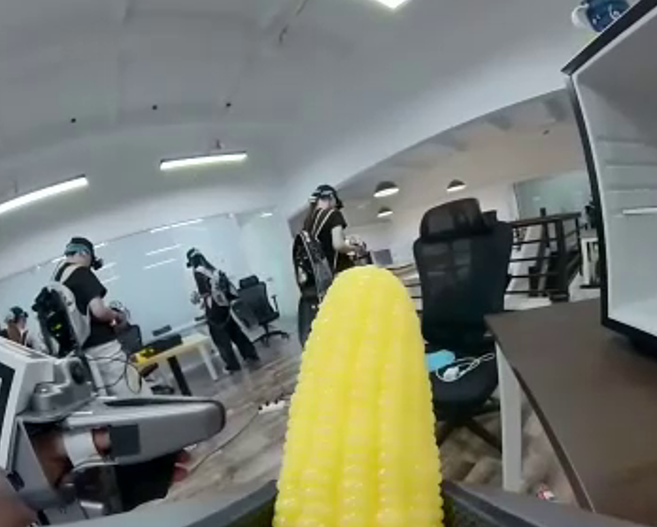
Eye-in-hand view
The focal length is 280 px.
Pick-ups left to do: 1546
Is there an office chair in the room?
Yes, there is a black office chair behind the desk on the right.
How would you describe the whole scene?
This is a large white room with a wood-look floor and ceiling lights, seen through a wide-angle lens. An ear of corn fills the middle foreground, with a desk and an open white-lined cabinet to the right and a grey device to the left. Further back, people in dark tops with gear on their heads stand around the room, some of them wearing backpacks.
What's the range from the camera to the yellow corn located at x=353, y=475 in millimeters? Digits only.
66
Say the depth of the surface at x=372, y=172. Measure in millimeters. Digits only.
4164
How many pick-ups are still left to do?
There are 1546 pick-ups left to do.
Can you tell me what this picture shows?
It shows an ear of corn held up close to the camera in a bright indoor workspace, with several people standing in the background.
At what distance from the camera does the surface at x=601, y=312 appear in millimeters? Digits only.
381
